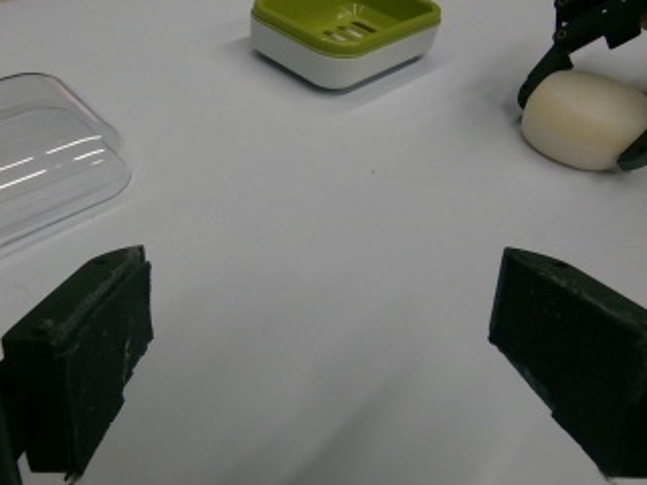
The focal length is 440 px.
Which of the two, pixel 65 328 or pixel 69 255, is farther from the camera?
pixel 69 255

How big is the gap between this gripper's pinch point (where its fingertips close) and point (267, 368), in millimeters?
68

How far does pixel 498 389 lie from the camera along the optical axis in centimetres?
17.6

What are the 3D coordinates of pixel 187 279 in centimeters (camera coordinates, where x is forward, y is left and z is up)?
(18.5, 5.9, -1.6)

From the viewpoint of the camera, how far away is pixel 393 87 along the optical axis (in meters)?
0.32

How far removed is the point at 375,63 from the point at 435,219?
13.1cm

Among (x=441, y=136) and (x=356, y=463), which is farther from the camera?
(x=441, y=136)

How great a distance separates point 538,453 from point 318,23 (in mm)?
316

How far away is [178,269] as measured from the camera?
188 mm

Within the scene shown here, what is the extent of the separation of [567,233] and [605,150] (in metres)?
0.06

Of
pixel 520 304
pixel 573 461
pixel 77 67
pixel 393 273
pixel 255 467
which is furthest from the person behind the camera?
pixel 77 67

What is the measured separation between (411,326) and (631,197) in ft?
0.59

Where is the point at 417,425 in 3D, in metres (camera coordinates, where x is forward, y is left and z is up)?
(0.161, -0.033, -0.066)

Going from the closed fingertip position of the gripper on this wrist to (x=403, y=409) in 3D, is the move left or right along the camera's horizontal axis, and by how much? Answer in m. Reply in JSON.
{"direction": "right", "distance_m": 0.030}

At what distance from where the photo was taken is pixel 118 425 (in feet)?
0.47

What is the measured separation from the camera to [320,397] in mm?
162

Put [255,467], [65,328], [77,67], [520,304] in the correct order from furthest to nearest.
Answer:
[77,67] → [255,467] → [520,304] → [65,328]

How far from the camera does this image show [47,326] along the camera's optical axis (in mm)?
62

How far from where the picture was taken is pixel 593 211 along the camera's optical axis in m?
0.26

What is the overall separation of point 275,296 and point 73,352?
12.6 cm

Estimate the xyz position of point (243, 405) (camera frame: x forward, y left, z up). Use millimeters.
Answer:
(155, 29, -58)

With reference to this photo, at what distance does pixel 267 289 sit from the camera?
0.19m

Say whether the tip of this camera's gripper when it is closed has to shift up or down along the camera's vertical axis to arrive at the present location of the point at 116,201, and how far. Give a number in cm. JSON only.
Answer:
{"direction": "up", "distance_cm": 2.8}

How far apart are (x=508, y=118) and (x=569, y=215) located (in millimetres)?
94

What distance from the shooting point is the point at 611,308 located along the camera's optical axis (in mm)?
76

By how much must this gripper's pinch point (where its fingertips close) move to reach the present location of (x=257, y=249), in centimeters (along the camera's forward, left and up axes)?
(8.8, 3.0, 0.4)
